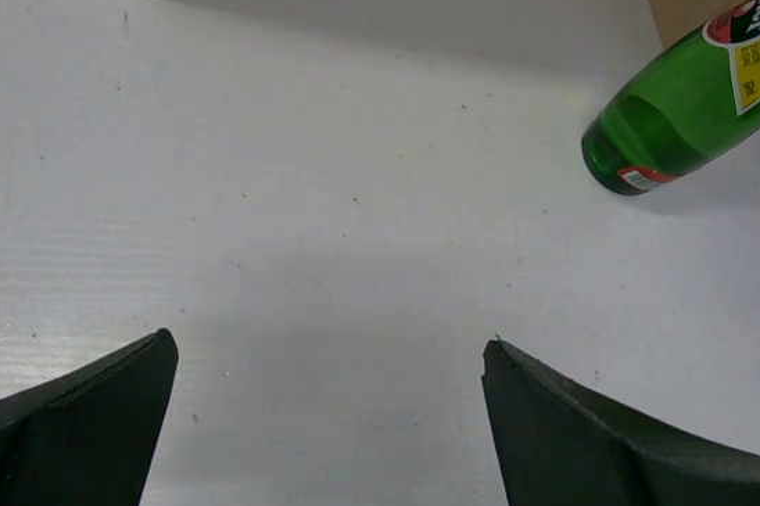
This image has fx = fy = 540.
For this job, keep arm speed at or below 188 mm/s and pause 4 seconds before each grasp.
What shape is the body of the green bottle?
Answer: The bottle's body is roughly cylindrical, with a rounded edge at its base.
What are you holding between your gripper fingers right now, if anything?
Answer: nothing at all
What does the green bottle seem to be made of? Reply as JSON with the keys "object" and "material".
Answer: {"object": "green bottle", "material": "glass"}
Would you say the bottle @ (691,94) is less than 14 cm from the gripper's fingertips? Return a boolean.
Answer: False
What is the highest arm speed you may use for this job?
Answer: The highest arm speed you may use is 188 mm/s.
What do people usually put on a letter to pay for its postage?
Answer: a stamp
